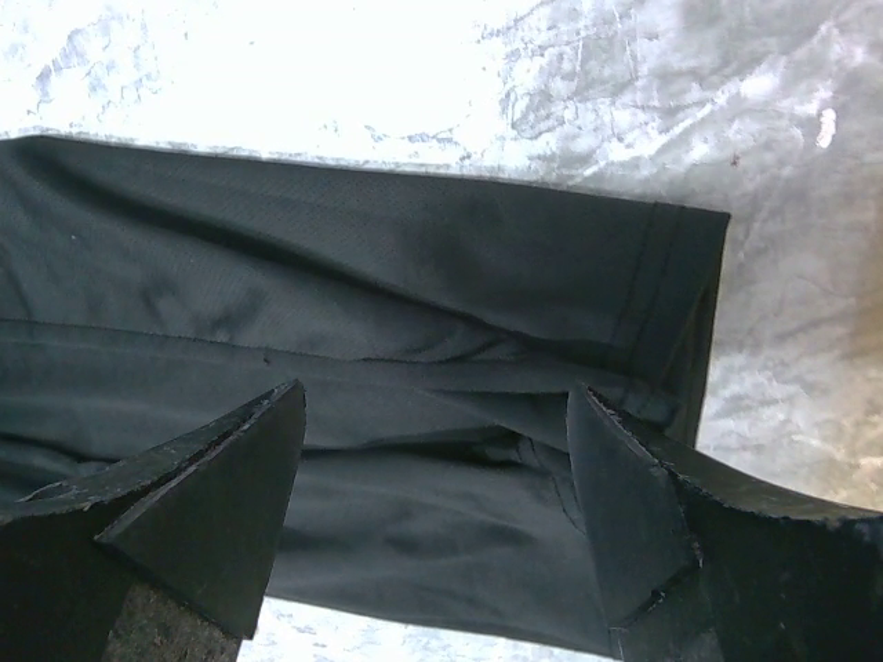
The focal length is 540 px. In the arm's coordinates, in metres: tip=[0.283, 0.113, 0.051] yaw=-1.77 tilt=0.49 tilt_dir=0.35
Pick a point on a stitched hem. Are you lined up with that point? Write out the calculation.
Stitched hem: at (678, 305)
Spot straight below the gripper: (466, 338)
Gap right in the image ≈ 0.063 m
Gap up in the image ≈ 0.020 m
Image right, in the arm's axes = (cos(yaw), sin(yaw)) = (cos(-1.77), sin(-1.77)) = (-0.198, -0.980)
Image up, in the arm's axes = (-sin(yaw), cos(yaw)) = (0.980, -0.198)
Move = gap right × image right + gap up × image up = 0.063 × (-0.198, -0.980) + 0.020 × (0.980, -0.198) = (0.007, -0.066) m
New position = tip + move = (0.283, 0.113) + (0.007, -0.066) = (0.290, 0.047) m
Distance to move = √(0.007² + (-0.066)²) = 0.066 m
Lined up (within 0.02 m)? 0.066 ≥ 0.02, so no
